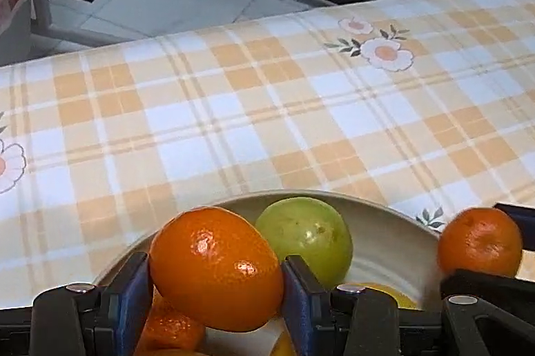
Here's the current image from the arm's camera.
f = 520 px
Operator: What width must the gripper clear to close on the mandarin @ (214, 266)?
Robot: ~1.6 inches.
Operator: Of the beige plate @ (394, 250) and the mandarin @ (214, 266), which one is farther from the camera?
Robot: The beige plate.
Operator: Report the point-to-point distance between the beige plate @ (394, 250) and the mandarin @ (214, 266).
Robot: ~4.7 inches.
